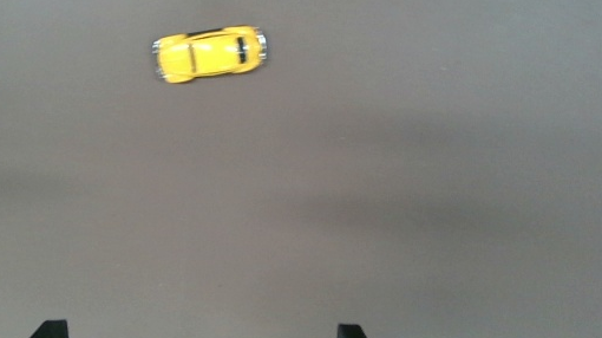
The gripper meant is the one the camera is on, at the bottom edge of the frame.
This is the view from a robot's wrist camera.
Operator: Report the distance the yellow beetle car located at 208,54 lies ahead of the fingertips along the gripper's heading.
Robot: Approximately 30.6 centimetres.
